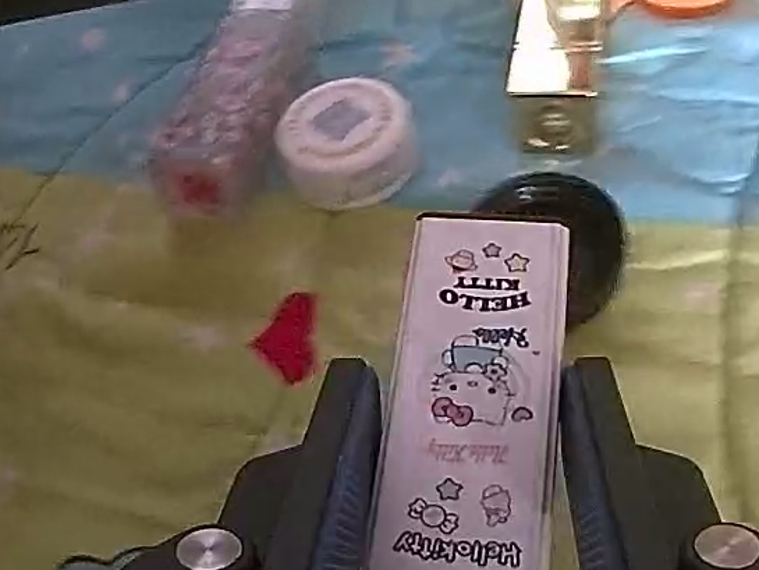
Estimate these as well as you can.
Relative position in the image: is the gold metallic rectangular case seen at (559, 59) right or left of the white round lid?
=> right
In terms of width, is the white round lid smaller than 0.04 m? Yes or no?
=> yes
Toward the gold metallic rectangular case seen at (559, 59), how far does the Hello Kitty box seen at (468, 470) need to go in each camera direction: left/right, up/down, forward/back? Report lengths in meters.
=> right: 0.019, up: 0.063, forward: 0.075
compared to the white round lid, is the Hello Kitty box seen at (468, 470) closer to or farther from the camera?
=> closer
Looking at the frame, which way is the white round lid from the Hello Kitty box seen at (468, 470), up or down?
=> up
